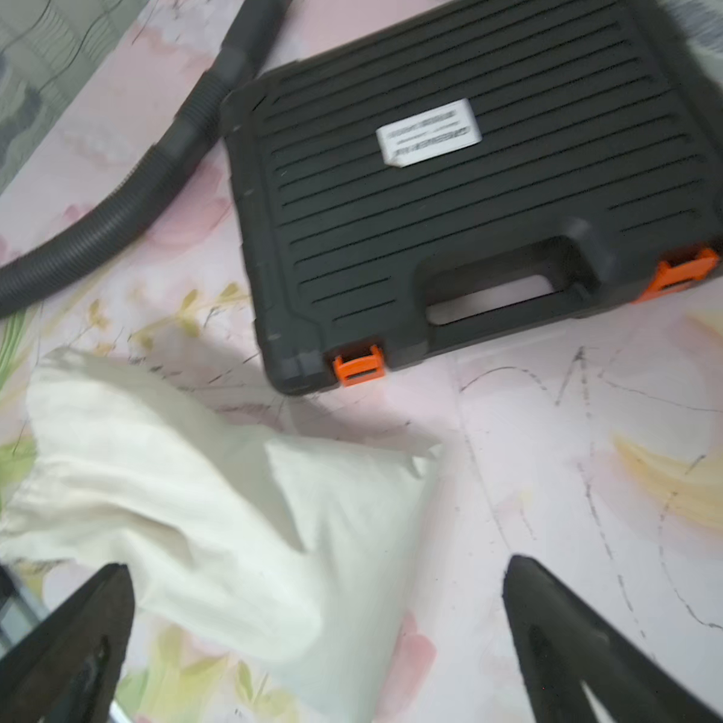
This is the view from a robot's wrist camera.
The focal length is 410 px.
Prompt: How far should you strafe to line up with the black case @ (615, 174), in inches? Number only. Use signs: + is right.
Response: 8.1

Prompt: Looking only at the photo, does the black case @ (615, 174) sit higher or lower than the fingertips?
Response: higher

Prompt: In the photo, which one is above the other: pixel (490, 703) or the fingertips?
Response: the fingertips

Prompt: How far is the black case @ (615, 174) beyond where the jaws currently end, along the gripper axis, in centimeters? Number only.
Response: 23.9

